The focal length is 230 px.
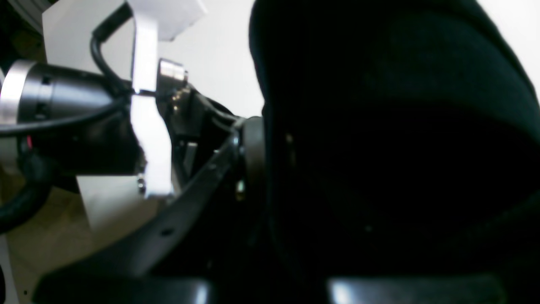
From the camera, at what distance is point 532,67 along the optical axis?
193mm

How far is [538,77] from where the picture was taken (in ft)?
0.618

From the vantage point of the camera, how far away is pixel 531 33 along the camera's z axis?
20.5cm

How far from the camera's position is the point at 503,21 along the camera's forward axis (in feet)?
0.705

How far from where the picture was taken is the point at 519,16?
21.4 centimetres
